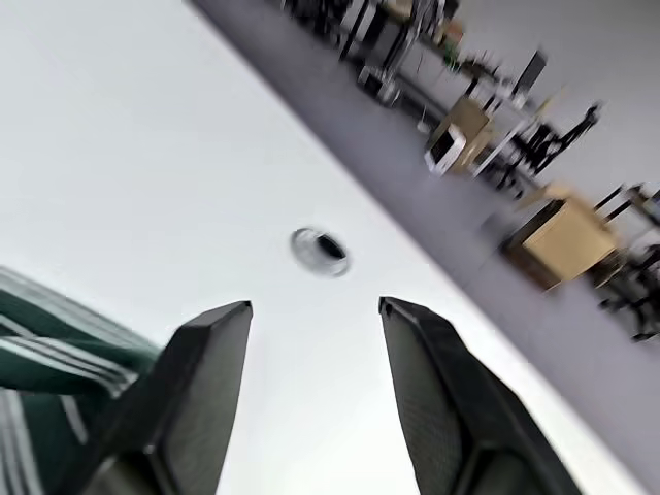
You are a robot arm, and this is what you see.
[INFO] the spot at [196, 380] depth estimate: 6.3 cm
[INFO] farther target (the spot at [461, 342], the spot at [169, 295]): the spot at [169, 295]
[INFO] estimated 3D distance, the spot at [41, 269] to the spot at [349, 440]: 20.6 cm
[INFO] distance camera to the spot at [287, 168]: 33.9 cm
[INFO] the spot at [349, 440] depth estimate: 20.0 cm
